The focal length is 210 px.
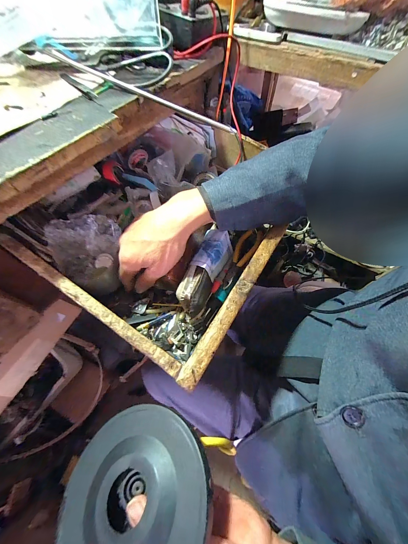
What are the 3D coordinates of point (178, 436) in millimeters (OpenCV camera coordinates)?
(-25, 158, 206)

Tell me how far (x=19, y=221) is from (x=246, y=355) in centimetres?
43.8

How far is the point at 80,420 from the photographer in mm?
626

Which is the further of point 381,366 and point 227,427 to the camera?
point 227,427

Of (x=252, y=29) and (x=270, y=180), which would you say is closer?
(x=270, y=180)

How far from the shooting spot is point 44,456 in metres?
0.61

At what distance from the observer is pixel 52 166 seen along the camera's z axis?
0.22m

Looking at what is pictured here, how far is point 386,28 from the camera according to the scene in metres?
0.34

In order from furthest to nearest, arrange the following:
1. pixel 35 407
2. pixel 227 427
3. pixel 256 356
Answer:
1. pixel 35 407
2. pixel 256 356
3. pixel 227 427

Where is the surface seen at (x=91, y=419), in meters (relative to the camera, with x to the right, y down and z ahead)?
(-0.411, 0.539, 0.780)

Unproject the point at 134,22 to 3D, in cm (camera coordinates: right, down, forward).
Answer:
(-9.2, -33.0, 27.9)

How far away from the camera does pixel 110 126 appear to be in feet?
0.81

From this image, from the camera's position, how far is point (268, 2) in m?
0.35

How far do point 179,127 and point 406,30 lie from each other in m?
0.39

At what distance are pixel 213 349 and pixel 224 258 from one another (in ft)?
0.48

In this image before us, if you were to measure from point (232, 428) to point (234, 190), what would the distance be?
376 millimetres

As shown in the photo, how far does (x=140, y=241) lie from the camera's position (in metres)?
0.26

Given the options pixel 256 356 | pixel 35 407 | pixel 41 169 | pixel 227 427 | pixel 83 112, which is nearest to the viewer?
pixel 41 169

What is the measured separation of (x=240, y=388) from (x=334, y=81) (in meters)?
0.54

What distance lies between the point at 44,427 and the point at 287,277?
0.86 m

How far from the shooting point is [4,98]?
0.840 feet

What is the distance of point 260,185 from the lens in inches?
10.03
